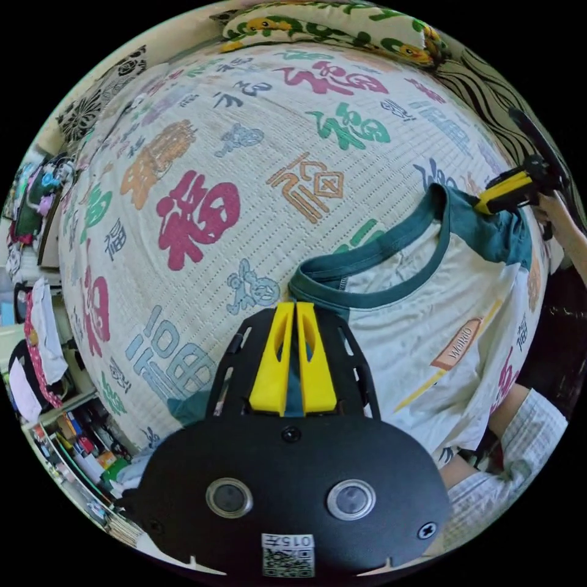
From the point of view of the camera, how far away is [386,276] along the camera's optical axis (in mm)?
158

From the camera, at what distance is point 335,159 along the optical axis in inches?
5.99

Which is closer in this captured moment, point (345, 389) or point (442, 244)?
point (345, 389)

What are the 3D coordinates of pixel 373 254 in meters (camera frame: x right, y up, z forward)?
(0.076, 0.044, 0.156)

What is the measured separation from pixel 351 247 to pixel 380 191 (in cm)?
7.6

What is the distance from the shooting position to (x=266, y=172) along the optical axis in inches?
6.28

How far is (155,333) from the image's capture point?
0.18 m

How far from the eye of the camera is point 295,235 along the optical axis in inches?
6.35

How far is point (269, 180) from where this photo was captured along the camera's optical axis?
0.16 m

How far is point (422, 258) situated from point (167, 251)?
29.0cm

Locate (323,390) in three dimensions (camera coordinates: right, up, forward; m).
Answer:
(0.011, -0.038, 0.065)

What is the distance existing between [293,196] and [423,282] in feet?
0.54

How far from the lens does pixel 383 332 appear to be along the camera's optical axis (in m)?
0.17

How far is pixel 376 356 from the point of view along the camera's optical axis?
0.17m

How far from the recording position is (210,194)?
16.3 cm

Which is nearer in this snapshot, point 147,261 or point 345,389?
point 345,389

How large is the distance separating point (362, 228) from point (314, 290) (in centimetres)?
7.9

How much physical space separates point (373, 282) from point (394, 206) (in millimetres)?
88

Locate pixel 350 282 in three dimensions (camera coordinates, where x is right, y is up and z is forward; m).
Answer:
(0.053, 0.016, 0.161)

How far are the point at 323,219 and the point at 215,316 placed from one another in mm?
149

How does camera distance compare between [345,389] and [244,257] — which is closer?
[345,389]
